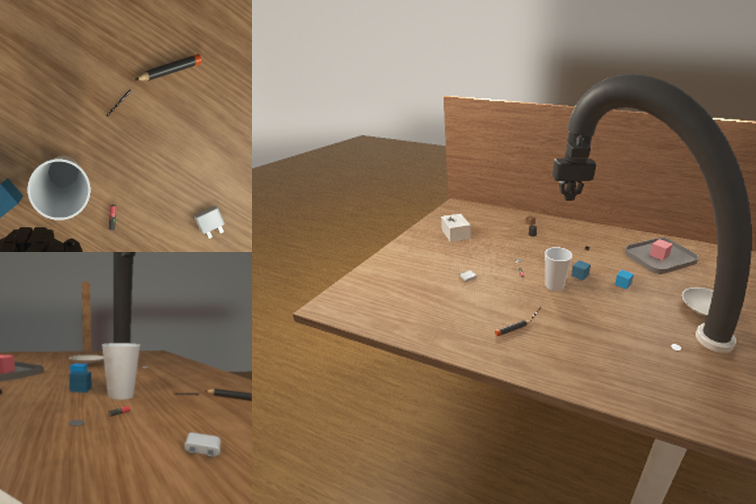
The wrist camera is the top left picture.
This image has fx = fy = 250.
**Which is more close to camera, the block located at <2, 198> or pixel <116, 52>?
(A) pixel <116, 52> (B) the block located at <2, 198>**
B

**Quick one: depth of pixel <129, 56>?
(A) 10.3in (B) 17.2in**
B

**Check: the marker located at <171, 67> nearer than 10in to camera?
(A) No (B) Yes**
A

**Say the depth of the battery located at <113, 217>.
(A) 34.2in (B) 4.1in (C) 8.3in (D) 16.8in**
D

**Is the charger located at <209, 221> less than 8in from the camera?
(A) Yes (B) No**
B

